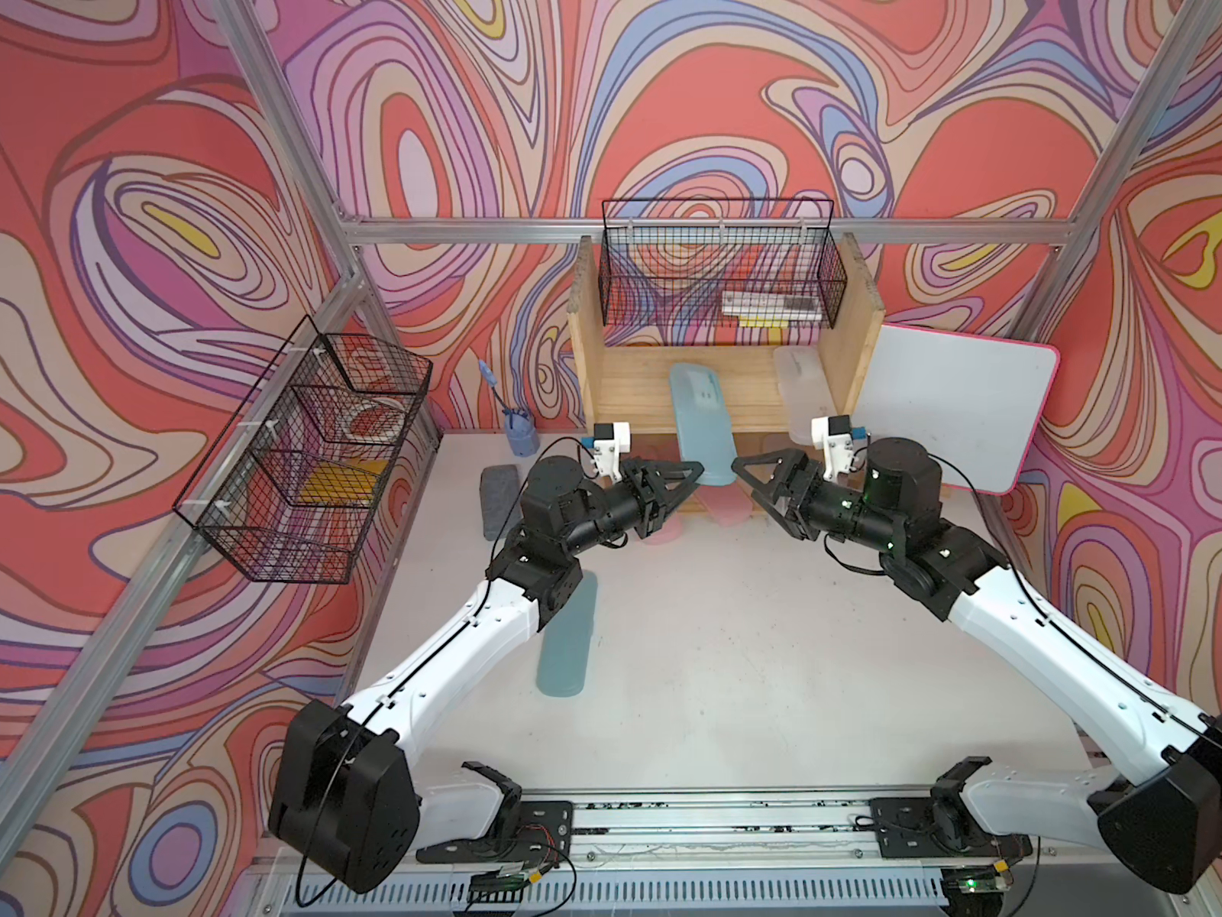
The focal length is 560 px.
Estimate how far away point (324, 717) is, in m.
0.423
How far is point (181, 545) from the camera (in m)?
0.599
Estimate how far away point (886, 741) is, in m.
0.825
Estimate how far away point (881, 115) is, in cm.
81.6
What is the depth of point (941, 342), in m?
1.010
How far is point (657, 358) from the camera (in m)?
0.954
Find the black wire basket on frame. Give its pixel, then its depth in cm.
(288, 494), 75.1 cm
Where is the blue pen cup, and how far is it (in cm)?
(522, 426), 112.7 cm
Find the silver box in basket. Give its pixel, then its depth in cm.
(752, 307), 83.3 cm
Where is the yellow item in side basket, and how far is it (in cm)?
(353, 481), 72.6 cm
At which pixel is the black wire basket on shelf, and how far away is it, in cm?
(722, 261), 98.2 cm
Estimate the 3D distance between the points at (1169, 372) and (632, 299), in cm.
82.1
